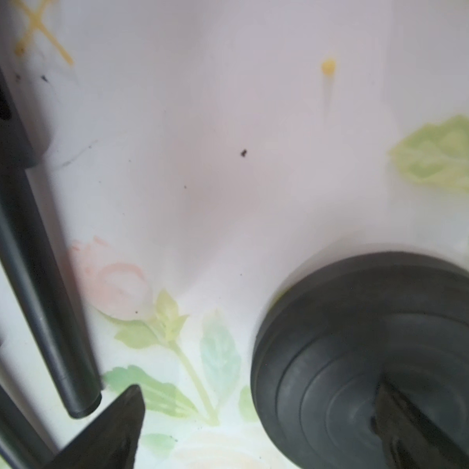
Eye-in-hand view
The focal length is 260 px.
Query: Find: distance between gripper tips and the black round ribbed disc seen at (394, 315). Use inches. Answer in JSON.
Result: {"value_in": 2}
